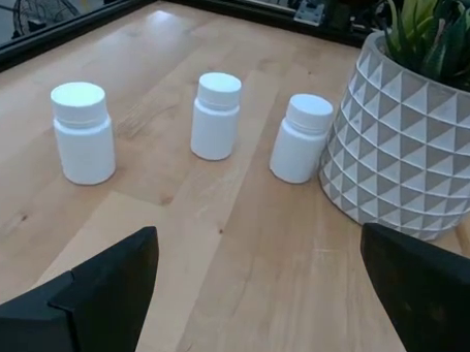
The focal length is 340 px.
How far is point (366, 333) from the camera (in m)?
0.204
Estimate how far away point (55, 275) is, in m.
0.203
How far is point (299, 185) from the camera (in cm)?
30.4
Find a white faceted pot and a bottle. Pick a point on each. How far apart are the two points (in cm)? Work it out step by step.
White faceted pot: at (427, 141), depth ~ 21.2 cm
Bottle: at (83, 121), depth ~ 22.8 cm
Difference across the image ~ 22.7 cm
Depth difference = 22.8 - 21.2 = 1.6 cm
Distance = sqrt(difference across the image**2 + depth difference**2) = sqrt(22.7**2 + 1.6**2) = 22.8 cm
